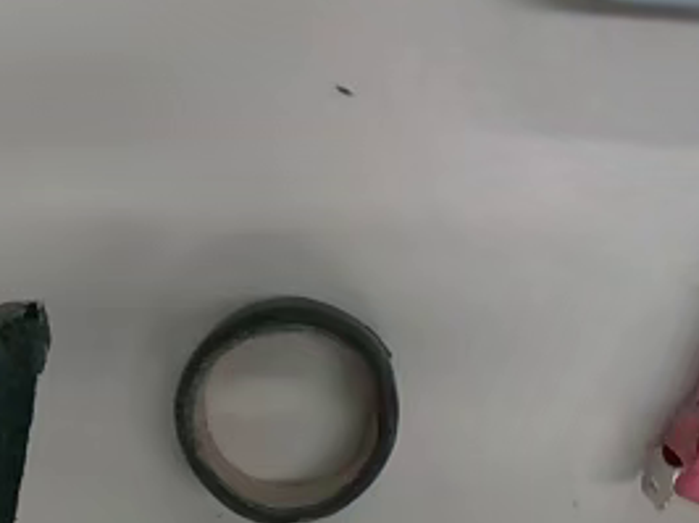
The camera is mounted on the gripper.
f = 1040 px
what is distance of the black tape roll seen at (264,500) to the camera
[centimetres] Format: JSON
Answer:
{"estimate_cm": 18.4}
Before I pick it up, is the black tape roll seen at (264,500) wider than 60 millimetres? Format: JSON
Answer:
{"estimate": false}
